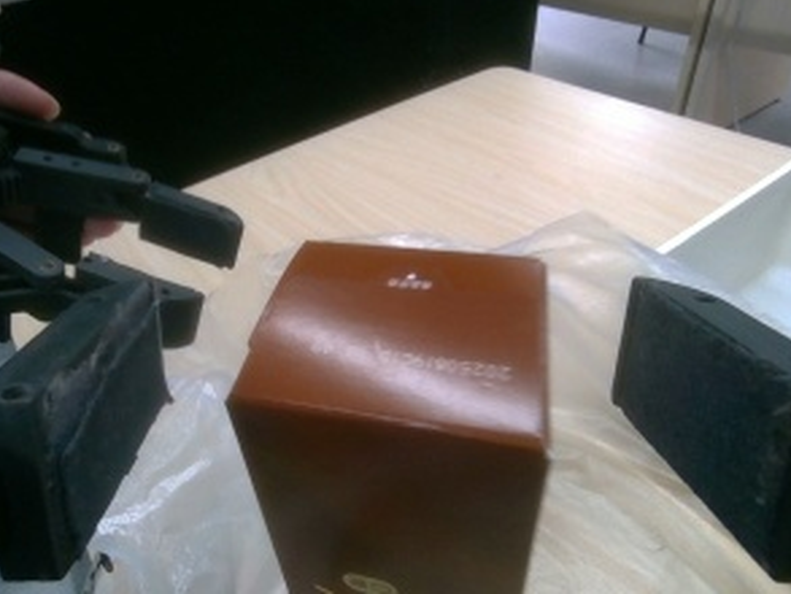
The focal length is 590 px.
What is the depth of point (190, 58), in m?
1.25
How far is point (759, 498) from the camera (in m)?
0.07
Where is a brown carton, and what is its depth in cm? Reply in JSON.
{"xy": [387, 398], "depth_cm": 9.4}
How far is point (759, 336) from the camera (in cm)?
7.7
